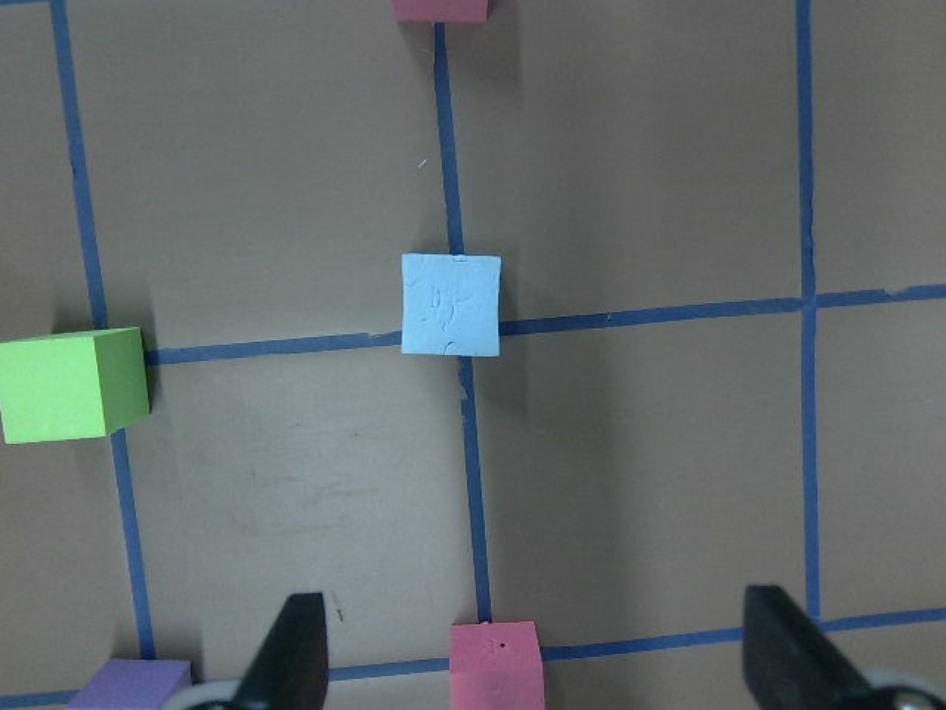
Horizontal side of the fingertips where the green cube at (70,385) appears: left
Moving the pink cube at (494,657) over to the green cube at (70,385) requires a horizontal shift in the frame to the left.
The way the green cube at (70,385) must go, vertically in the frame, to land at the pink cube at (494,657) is down.
